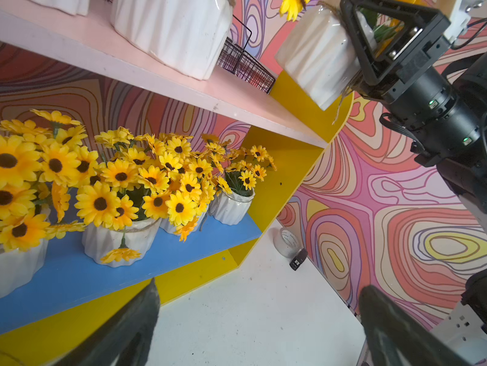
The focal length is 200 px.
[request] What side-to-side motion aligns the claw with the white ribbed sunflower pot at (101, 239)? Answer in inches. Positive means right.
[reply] -7.7
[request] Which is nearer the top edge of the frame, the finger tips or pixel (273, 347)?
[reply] The finger tips
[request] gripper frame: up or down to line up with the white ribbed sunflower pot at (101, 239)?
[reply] down
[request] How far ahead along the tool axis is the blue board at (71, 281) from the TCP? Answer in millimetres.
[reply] 107
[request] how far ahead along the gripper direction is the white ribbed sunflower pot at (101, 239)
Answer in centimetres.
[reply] 13.5
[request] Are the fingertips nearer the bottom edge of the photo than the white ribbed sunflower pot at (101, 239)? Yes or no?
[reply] Yes
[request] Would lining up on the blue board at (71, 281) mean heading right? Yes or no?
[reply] No
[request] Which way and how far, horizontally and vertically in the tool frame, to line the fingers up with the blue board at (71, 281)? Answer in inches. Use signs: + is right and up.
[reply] [-8.9, -5.0]
